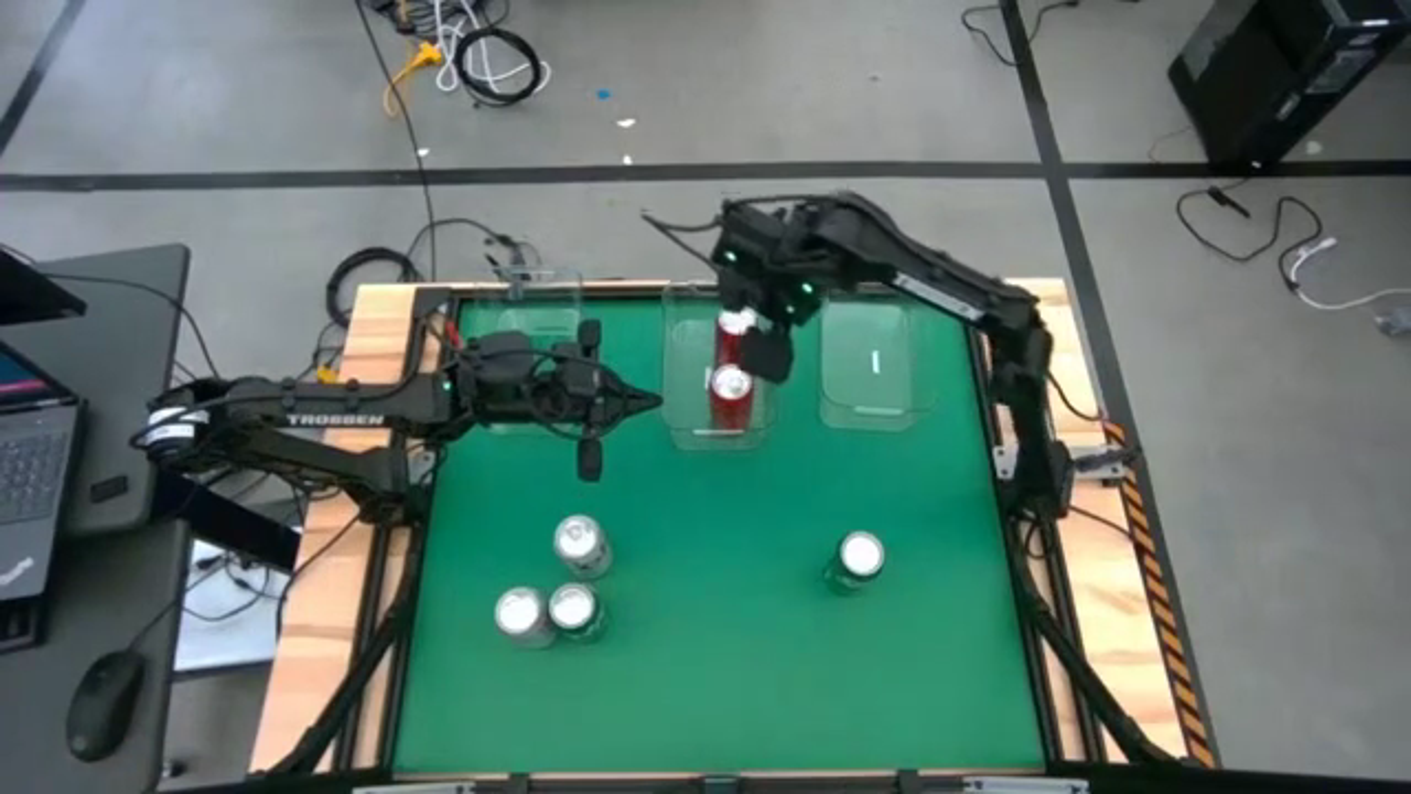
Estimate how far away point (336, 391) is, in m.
0.729
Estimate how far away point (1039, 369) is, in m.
0.715
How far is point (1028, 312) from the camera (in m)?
0.673
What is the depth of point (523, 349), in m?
0.734
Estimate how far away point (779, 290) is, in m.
0.754
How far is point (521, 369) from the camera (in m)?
0.727
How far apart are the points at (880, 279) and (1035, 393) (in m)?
0.211
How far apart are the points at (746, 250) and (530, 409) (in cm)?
30.3
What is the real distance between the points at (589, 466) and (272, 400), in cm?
32.1
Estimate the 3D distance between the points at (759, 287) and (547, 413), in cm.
27.8
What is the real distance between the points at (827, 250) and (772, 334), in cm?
17.7
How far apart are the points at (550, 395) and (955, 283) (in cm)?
44.6
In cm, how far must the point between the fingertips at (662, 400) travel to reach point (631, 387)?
4.2
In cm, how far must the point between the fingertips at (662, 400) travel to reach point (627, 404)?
4.7
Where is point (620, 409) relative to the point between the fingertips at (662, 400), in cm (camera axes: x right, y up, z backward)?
-4.7, -1.0, 3.0
